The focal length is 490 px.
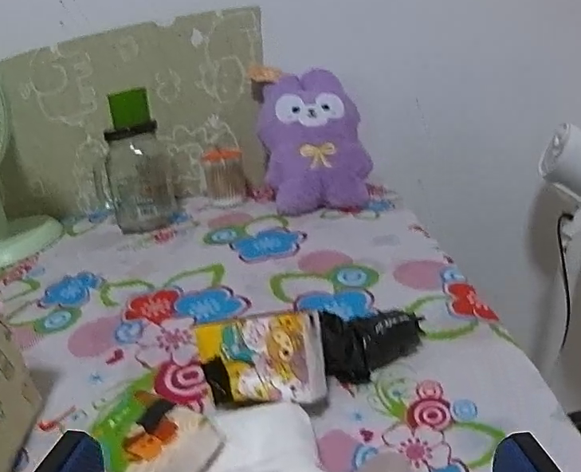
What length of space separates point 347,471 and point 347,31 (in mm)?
632

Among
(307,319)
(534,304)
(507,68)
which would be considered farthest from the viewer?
(534,304)

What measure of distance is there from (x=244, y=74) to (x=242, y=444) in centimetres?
58.9

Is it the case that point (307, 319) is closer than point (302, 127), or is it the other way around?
point (307, 319)

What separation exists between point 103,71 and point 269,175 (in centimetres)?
31.5

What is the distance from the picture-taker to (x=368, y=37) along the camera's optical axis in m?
0.696

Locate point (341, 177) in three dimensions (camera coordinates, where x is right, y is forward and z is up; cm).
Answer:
(6.4, 61.5, 7.4)

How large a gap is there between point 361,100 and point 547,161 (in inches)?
11.76

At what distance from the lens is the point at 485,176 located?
0.783 m

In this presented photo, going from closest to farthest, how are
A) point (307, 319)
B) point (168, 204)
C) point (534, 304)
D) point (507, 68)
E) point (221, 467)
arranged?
point (221, 467), point (307, 319), point (168, 204), point (507, 68), point (534, 304)

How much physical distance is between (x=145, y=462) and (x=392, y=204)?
48.9 centimetres

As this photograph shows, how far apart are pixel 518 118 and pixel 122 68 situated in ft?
2.090

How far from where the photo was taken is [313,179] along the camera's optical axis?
0.611 meters

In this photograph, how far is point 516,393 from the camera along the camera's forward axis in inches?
10.75

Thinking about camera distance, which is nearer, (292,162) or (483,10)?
(292,162)

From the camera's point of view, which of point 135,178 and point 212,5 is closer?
point 135,178

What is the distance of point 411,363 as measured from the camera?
31.6 centimetres

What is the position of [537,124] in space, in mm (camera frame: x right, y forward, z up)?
(419, 753, 201)

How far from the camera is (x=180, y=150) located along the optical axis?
0.740 m

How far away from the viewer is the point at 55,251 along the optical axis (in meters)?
0.614

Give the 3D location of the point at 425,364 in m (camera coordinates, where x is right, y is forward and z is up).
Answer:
(0.091, 0.314, -0.085)

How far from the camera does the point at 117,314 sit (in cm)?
42.5

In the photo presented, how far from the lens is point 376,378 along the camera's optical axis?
306 millimetres
